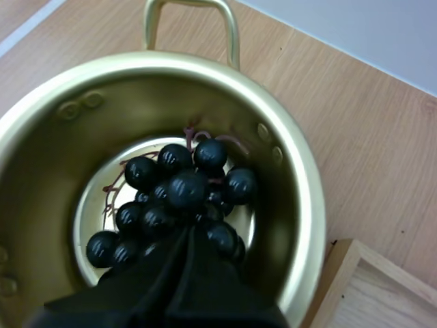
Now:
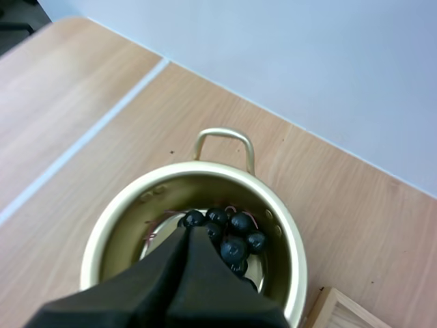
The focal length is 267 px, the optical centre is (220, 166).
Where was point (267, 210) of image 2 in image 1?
[260, 125]
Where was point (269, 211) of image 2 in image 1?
[264, 126]
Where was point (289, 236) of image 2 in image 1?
[297, 160]
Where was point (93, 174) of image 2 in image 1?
[12, 97]
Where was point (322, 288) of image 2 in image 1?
[335, 242]
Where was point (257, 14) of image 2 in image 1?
out of view
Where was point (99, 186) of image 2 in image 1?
hidden
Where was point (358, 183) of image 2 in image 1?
[382, 104]
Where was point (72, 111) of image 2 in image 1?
out of view
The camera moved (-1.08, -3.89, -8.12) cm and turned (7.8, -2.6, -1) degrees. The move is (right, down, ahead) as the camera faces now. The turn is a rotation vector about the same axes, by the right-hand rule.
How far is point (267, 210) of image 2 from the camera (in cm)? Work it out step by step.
Same point in image 1: (260, 125)
Lens distortion: small
With the camera's turn undone = (260, 125) rotated by (-7.8, 2.6, 1) degrees = (272, 162)
Disparity in y = 162 − 210 = -48 px
Pixels from centre = 162 − 166 = -4 px
Depth = (focal length × move down − pixels from centre × move ahead) / disparity = (267 × (-3.89) − (-4) × (-8.12)) / (-48) = (-1038.63 − 32.48) / (-48) = -1071.11 / (-48) = 22.3 cm
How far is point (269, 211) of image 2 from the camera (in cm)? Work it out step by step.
Same point in image 1: (264, 126)
Lens distortion: small
With the camera's turn undone = (264, 126) rotated by (-7.8, 2.6, 1) degrees = (276, 163)
Disparity in y = 163 − 211 = -48 px
Pixels from centre = 163 − 166 = -3 px
Depth = (focal length × move down − pixels from centre × move ahead) / disparity = (267 × (-3.89) − (-3) × (-8.12)) / (-48) = (-1038.63 − 24.36) / (-48) = -1062.99 / (-48) = 22.1 cm
